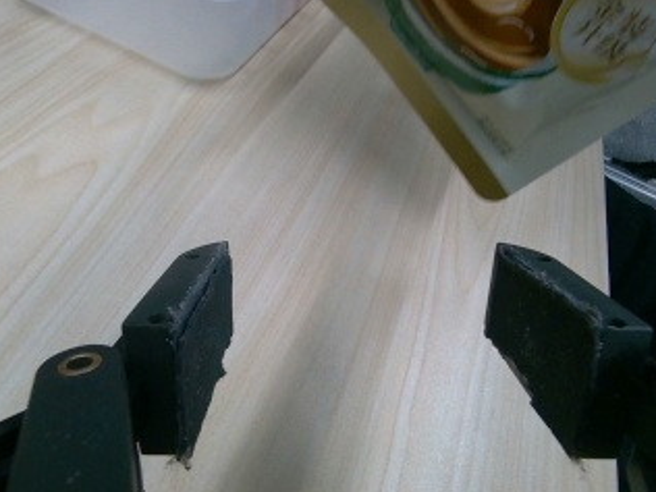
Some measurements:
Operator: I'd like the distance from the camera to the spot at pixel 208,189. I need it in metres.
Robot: 0.195 m
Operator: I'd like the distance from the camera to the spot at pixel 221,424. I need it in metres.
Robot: 0.144 m
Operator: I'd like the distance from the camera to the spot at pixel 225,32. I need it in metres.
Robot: 0.254 m
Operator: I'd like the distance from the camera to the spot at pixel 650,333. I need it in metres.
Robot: 0.068 m
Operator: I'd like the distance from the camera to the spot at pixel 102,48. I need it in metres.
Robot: 0.228 m
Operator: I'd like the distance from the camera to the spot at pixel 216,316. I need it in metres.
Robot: 0.091 m
